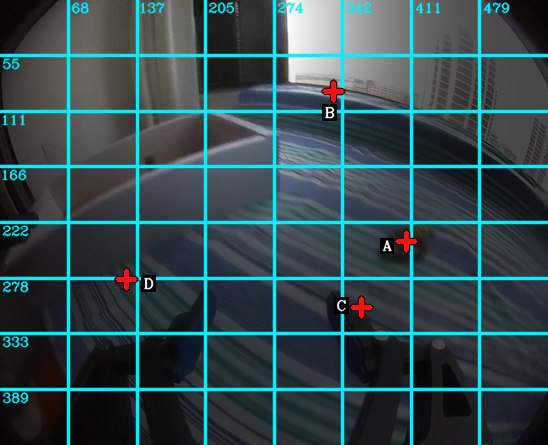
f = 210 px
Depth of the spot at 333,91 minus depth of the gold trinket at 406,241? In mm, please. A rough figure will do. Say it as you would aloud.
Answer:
two hundred fifty-eight millimetres
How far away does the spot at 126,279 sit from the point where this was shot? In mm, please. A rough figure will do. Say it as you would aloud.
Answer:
two hundred sixteen millimetres
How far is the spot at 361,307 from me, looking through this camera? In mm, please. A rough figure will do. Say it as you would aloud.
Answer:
one hundred ninety-five millimetres
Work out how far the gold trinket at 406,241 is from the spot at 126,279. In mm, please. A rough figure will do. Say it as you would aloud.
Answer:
three hundred seventy-four millimetres
